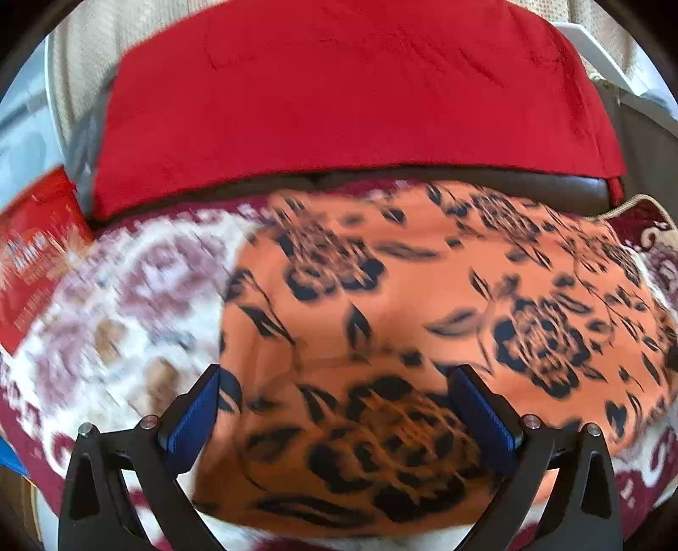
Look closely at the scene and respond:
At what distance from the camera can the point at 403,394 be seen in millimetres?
109

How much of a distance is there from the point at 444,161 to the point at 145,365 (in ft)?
1.54

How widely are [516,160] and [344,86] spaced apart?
1.066ft

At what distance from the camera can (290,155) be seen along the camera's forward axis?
1.275 ft

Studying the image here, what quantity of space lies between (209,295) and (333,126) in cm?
33.8

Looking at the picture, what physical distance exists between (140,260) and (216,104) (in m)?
0.35

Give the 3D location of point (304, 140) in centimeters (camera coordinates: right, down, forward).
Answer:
(-5.4, -24.7, 38.0)

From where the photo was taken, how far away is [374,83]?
1.111 ft

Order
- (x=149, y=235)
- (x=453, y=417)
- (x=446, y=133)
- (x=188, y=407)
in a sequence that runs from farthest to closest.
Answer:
1. (x=446, y=133)
2. (x=149, y=235)
3. (x=453, y=417)
4. (x=188, y=407)

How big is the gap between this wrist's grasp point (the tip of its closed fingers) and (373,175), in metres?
0.34

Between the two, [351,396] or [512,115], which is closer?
[351,396]

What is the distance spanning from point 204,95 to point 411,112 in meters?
0.40

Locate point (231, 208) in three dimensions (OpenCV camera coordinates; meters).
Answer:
(-0.139, -0.106, 0.309)

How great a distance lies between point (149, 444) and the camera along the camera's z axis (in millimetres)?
51

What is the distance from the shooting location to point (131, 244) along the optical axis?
0.885 feet

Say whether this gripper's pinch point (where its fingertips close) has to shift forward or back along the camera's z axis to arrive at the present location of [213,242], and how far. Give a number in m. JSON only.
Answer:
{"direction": "forward", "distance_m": 0.123}

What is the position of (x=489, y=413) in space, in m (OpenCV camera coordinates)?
(0.052, 0.043, 0.071)

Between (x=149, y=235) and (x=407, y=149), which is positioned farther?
(x=407, y=149)

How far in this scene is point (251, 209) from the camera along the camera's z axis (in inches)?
11.79

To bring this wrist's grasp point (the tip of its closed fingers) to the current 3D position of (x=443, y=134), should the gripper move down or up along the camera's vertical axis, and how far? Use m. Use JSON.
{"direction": "up", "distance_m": 0.290}

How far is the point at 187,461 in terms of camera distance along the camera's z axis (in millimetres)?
62

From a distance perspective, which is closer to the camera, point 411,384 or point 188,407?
point 188,407

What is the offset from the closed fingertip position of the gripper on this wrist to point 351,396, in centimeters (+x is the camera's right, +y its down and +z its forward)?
(0.6, 1.4, -1.9)

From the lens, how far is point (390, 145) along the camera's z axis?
0.37m

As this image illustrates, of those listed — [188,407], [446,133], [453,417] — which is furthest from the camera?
[446,133]

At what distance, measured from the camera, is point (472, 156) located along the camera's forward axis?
35.4 centimetres

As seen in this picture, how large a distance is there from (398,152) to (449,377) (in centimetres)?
37.5
